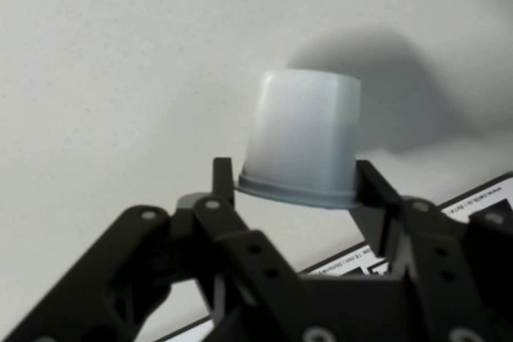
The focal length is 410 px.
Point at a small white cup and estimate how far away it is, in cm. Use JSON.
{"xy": [298, 169], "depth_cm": 14.4}
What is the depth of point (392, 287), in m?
0.094
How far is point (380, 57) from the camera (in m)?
0.180
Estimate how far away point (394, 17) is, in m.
0.171
